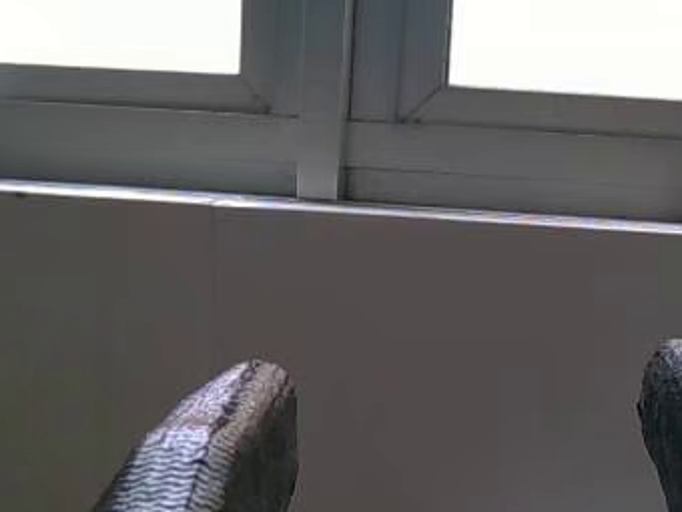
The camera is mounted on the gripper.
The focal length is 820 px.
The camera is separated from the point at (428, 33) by 39.1 cm.
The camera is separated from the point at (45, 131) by 42.4 cm.
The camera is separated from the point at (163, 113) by 41.7 cm.
